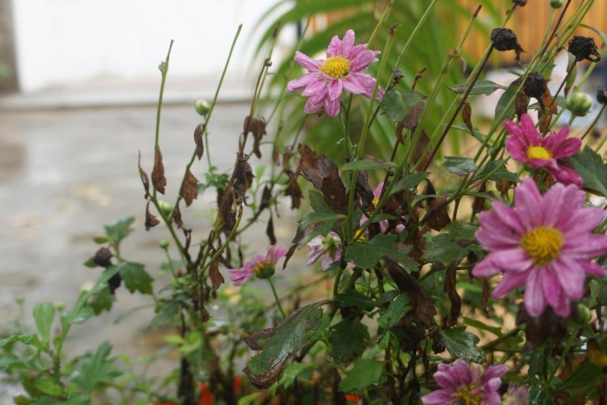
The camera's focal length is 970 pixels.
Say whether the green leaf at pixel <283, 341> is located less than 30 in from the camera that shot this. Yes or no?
yes

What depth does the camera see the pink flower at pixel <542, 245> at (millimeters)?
437 mm

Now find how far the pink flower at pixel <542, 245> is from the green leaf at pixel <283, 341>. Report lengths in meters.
0.156 m

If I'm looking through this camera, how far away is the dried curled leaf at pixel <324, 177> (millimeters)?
519 mm

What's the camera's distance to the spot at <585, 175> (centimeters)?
48.2 cm

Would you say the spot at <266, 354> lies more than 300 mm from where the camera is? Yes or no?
yes

